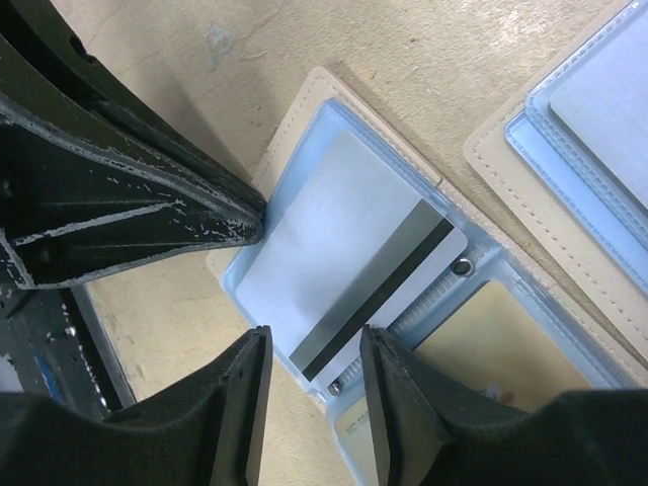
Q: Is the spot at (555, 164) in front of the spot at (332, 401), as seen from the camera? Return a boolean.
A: True
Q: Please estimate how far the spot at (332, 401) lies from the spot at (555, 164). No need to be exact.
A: 12 cm
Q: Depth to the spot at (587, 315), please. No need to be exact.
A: 12 cm
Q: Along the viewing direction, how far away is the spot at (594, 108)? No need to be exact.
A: 10 cm
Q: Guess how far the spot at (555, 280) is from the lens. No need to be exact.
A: 13 cm
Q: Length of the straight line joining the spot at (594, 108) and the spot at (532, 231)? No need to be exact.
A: 4 cm
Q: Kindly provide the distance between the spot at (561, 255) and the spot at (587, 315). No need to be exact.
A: 2 cm
